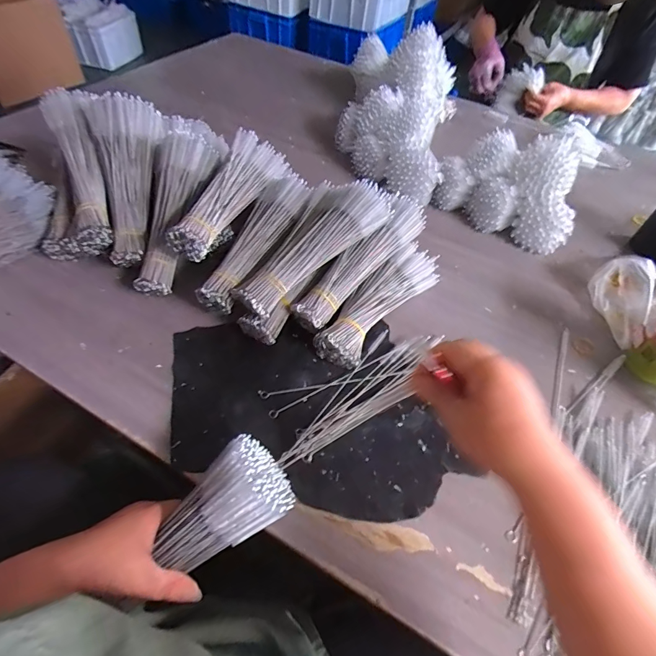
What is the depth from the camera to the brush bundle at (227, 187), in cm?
55.6
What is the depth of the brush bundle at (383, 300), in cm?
56.0
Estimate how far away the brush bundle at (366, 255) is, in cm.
55.4
